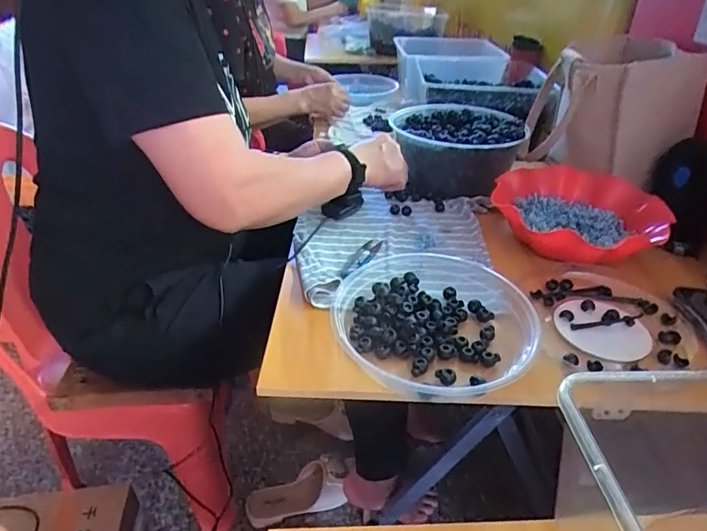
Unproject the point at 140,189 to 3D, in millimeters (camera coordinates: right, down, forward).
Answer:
(-274, -98, 624)

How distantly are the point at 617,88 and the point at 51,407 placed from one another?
1.10 meters

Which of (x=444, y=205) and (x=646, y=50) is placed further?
(x=646, y=50)

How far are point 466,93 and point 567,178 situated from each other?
0.79 m

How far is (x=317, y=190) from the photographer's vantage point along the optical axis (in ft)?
2.24

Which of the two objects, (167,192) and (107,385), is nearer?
(167,192)

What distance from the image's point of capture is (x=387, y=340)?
50.2 cm

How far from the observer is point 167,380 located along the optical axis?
73.6cm

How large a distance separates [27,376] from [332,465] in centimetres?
55.5

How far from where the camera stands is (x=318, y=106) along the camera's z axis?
1.67 meters

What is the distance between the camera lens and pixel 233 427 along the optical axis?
111.7cm

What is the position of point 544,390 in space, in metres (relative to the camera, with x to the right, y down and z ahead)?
(0.179, 0.117, 0.453)

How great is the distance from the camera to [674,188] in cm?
78.8

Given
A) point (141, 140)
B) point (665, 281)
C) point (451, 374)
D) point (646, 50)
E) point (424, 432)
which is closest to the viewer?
point (451, 374)

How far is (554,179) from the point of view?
0.87 meters

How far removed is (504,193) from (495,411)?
361mm

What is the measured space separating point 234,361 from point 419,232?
33.6 cm

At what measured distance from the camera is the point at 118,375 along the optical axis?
72.8 cm

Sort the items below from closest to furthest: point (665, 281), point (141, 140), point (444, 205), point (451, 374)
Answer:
1. point (451, 374)
2. point (141, 140)
3. point (665, 281)
4. point (444, 205)

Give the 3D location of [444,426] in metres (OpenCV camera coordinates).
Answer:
(0.192, 0.340, 1.024)

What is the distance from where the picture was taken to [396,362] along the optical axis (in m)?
0.50

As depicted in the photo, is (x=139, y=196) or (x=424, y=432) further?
(x=424, y=432)

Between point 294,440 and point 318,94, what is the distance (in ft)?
3.69
